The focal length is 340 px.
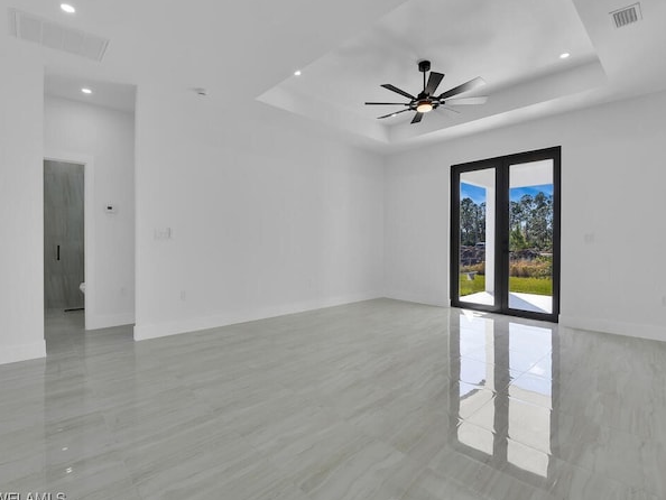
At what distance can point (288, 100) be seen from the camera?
4986mm

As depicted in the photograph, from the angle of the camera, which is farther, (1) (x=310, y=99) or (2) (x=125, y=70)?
(1) (x=310, y=99)

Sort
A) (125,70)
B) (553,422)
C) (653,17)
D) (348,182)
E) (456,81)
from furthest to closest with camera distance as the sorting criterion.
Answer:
1. (348,182)
2. (456,81)
3. (125,70)
4. (653,17)
5. (553,422)

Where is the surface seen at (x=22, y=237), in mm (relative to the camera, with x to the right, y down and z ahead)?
(-3205, -135, 3542)

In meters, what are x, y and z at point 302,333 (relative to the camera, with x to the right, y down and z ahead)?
(-0.41, 1.11, 4.52)

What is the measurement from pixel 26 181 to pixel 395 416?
167 inches

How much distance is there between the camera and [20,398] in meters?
2.66

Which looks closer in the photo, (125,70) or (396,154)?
(125,70)

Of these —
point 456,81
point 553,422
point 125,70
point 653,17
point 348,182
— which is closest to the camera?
point 553,422

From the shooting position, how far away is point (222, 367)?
3315mm

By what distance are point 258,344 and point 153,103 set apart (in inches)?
130

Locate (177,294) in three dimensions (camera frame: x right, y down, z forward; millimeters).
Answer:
(-2077, 592, 4561)

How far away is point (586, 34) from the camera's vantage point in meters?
3.30

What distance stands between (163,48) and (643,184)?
589cm

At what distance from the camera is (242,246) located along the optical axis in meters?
5.22

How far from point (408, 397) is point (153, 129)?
4.28 metres

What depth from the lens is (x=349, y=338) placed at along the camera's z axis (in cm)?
429

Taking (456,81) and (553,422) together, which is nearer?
(553,422)

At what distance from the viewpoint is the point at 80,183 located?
6.56m

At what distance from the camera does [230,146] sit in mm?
5034

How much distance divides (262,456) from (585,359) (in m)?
3.41

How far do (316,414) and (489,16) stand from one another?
3883 millimetres

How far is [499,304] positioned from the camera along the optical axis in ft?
18.6
